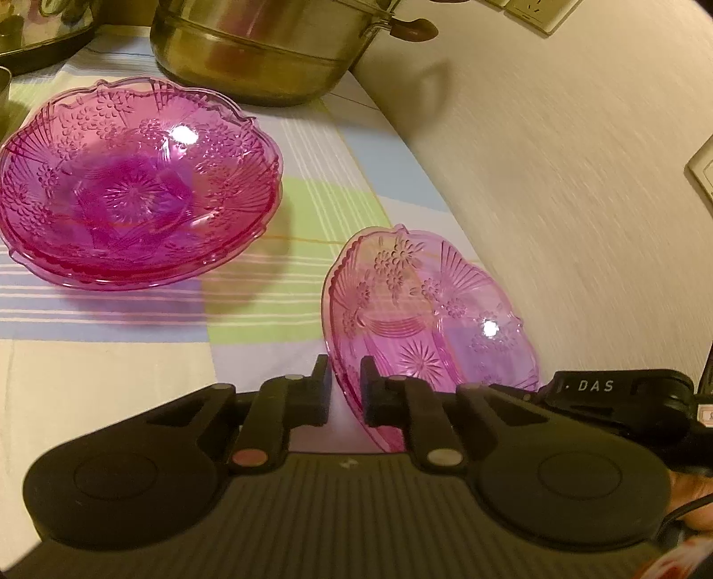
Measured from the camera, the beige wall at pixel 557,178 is 28.9 centimeters away.
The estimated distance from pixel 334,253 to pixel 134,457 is 20.9 centimeters.
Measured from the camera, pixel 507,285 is 34.9 centimeters away.
